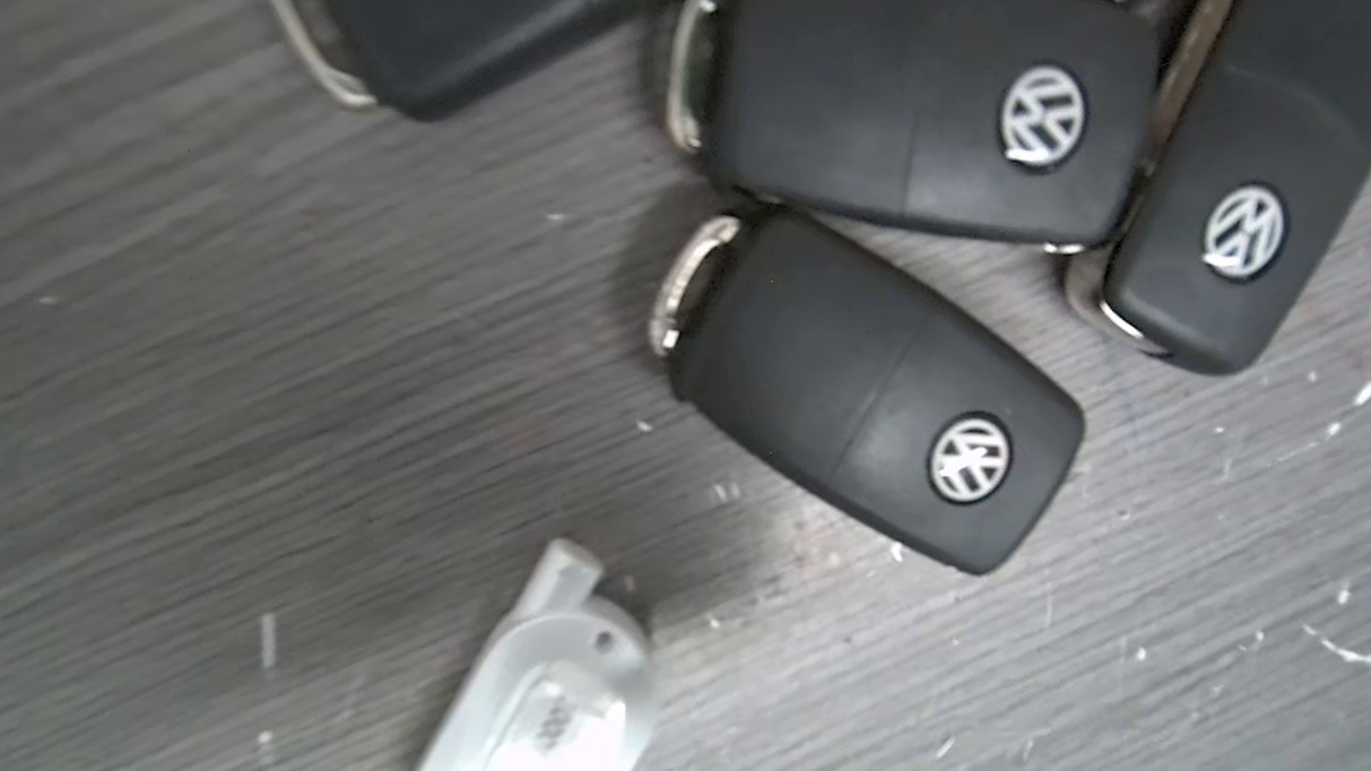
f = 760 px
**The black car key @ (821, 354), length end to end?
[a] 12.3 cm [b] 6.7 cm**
b

